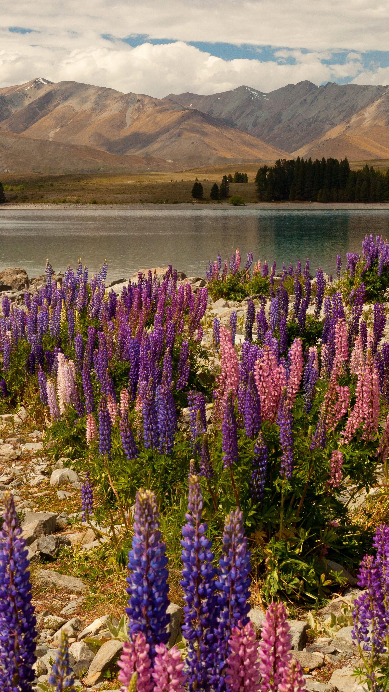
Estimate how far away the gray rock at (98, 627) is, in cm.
422.7
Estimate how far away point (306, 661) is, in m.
3.961
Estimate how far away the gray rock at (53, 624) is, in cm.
431.2
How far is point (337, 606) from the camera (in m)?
4.629
